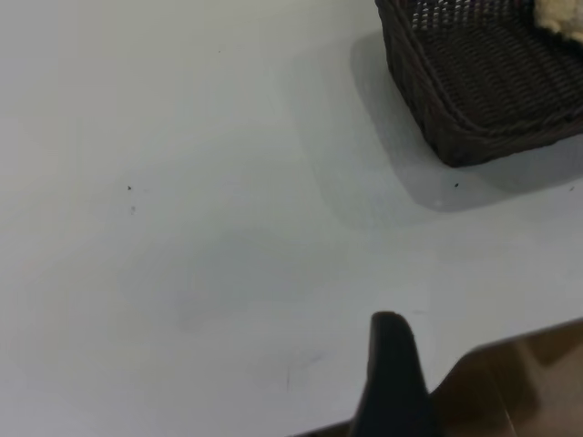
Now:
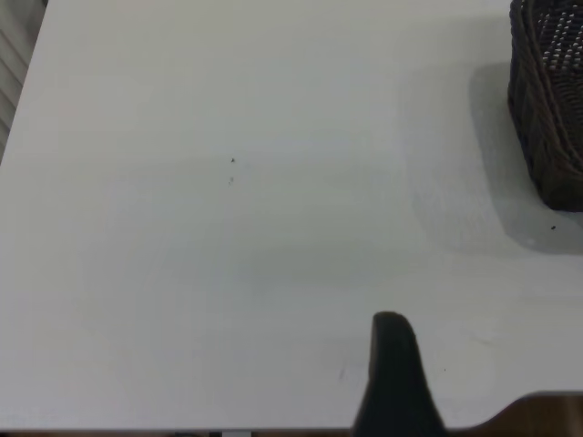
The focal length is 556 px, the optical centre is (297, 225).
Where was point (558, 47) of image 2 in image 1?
[425, 7]
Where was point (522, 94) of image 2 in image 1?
[399, 62]
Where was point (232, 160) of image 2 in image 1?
[128, 189]
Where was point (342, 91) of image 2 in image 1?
[226, 91]
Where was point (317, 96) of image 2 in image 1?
[201, 101]
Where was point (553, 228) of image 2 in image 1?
[456, 185]
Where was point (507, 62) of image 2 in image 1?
[380, 31]
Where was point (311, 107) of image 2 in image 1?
[198, 114]
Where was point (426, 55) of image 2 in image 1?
[301, 38]
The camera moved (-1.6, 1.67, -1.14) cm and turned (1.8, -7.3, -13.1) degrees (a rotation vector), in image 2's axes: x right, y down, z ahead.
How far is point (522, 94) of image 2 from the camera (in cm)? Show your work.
Match in image 1: (399, 62)
Lens distortion: small
Without the rotation = (399, 62) rotated by (-1.8, 7.3, 13.1) degrees = (506, 111)
Shift in y = 111 - 94 = 17 px
Pixels from centre = 111 - 225 = -114 px
Depth = (focal length × move down - pixels from centre × move ahead) / shift = (556 × 1.67 - (-114) × (-1.14)) / 17 = (928.52 - 129.96) / 17 = 798.56 / 17 = 47.0 cm
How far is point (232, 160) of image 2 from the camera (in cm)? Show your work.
Match in image 1: (128, 189)
Lens distortion: small
Without the rotation = (128, 189) rotated by (-1.8, 7.3, 13.1) degrees = (213, 179)
Shift in x = 213 - 232 = -19 px
Pixels from centre = 213 - 297 = -84 px
Depth = (focal length × move right - pixels from centre × move ahead) / shift = (556 × (-1.6) - (-84) × (-1.14)) / (-19) = (-889.6 - 95.76) / (-19) = -985.36 / (-19) = 51.9 cm
